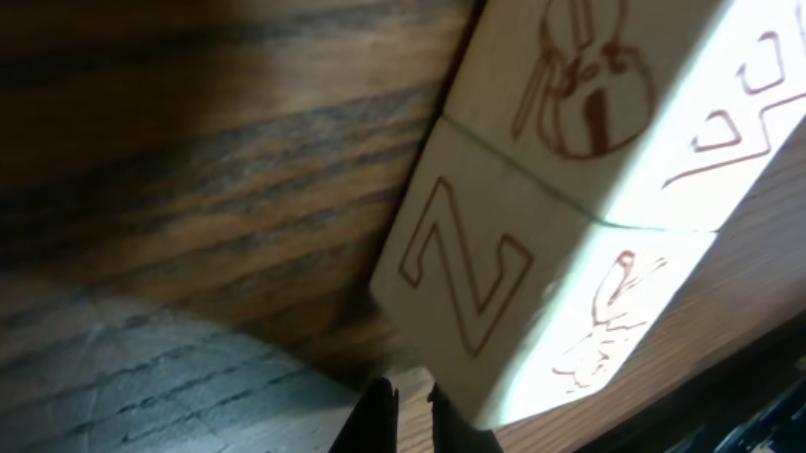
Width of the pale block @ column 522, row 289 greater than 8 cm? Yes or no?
No.
